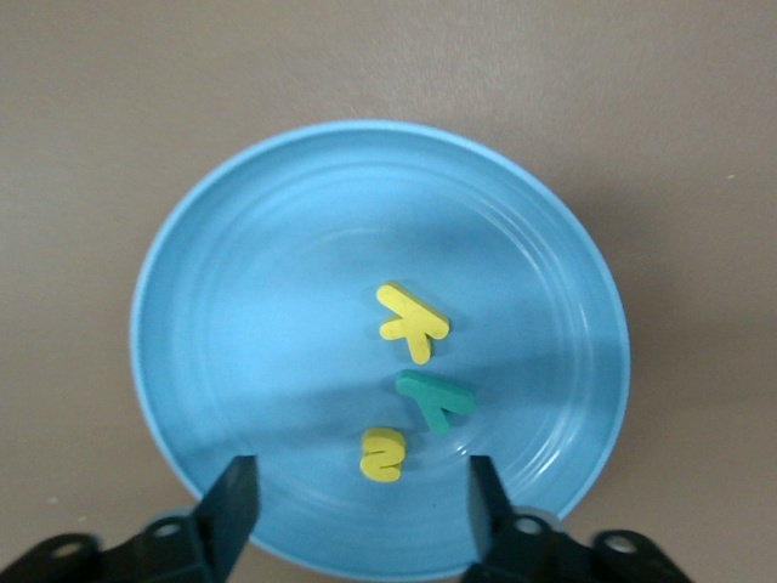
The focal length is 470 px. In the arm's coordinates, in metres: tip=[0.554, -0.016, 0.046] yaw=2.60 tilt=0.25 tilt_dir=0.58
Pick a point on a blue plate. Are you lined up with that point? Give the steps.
Blue plate: at (262, 358)
Where the gripper would land: (379, 406)
Error right in the image: about -0.051 m
Error up in the image: about 0.022 m
Image right, in the arm's axes = (cos(yaw), sin(yaw)) = (cos(2.60), sin(2.60)) = (-0.857, 0.516)
Image up, in the arm's axes = (-sin(yaw), cos(yaw)) = (-0.516, -0.857)
Move = error right * image right + error up * image up = -0.051 * (-0.857, 0.516) + 0.022 * (-0.516, -0.857) = (0.032, -0.045) m
Goal = tip + move = (0.554, -0.016) + (0.032, -0.045) = (0.586, -0.061) m
Distance to move = sqrt(0.032^2 + (-0.045)^2) = 0.055 m
Lined up (within 0.02 m)? 0.055 >= 0.02, so no
